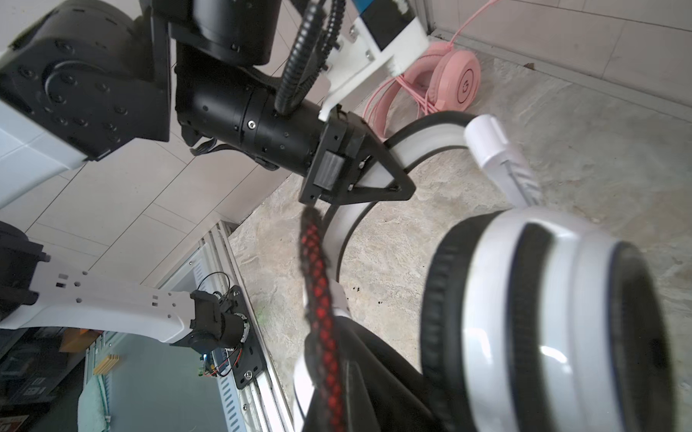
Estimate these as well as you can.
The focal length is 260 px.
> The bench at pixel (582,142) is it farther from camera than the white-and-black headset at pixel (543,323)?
yes
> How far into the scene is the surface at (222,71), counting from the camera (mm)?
190 millimeters
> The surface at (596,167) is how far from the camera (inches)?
15.3 inches
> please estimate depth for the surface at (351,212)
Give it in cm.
24.7 centimeters
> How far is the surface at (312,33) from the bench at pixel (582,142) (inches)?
18.4 inches
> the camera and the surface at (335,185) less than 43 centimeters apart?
yes
